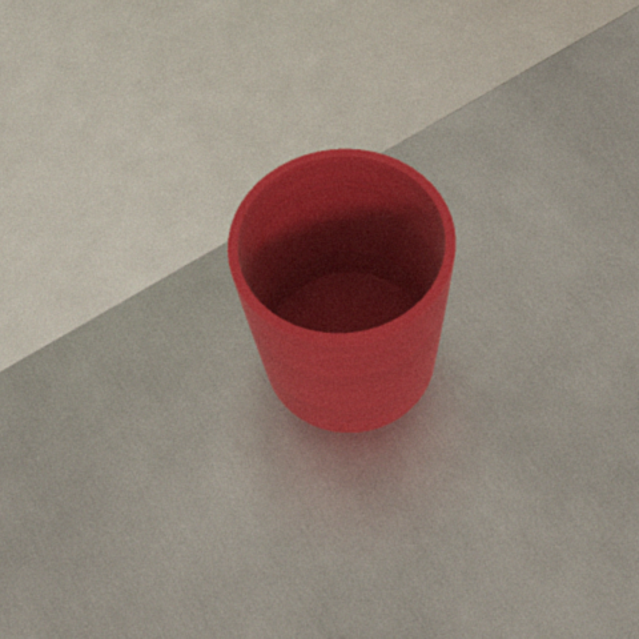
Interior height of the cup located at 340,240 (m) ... 0.062
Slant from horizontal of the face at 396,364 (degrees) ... 89
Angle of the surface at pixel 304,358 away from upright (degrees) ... 1
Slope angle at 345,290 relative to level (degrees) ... 0
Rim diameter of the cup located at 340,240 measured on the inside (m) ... 0.054
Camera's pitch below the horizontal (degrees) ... 63
